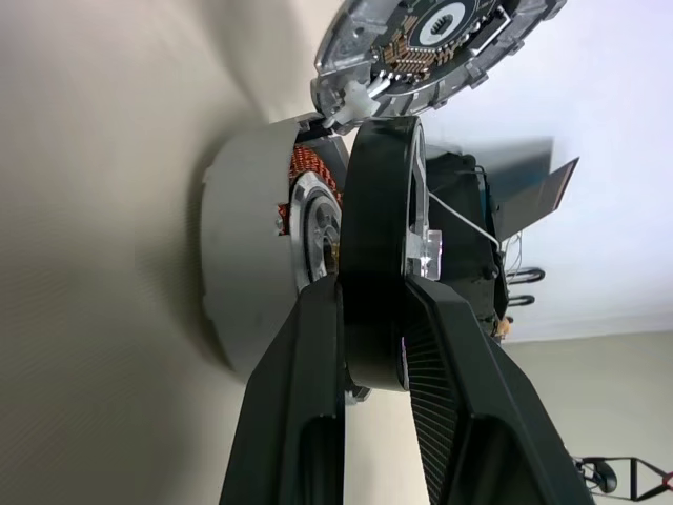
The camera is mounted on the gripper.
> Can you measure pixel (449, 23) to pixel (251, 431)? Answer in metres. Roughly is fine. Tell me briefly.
Roughly 0.13 m in a straight line.
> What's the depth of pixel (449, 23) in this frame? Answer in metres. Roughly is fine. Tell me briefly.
Around 0.13 m.
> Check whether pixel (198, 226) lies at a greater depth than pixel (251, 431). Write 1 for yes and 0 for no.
1
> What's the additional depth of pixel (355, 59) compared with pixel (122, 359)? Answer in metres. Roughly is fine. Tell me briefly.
0.04 m behind.
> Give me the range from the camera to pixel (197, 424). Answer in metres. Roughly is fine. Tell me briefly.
Its depth is about 0.10 m.
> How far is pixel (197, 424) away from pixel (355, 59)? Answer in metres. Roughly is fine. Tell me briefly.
Estimated: 0.10 m.
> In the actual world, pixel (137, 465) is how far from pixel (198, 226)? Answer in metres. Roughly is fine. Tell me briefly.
Just about 0.06 m.
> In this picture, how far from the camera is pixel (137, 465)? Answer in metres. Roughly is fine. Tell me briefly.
It's about 0.08 m away.
